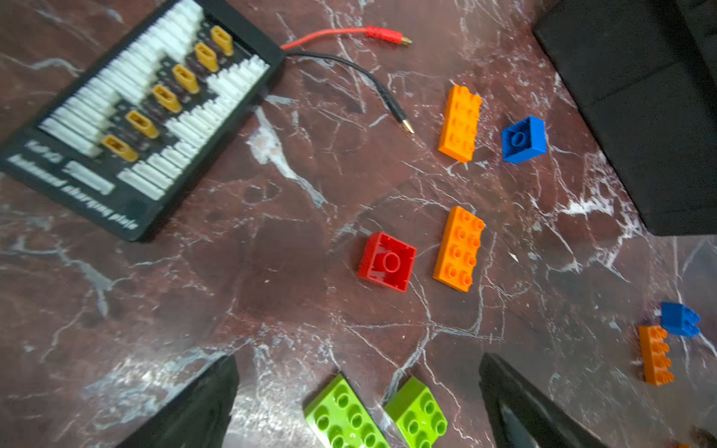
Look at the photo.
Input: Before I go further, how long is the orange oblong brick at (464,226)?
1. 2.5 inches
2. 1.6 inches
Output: 1.
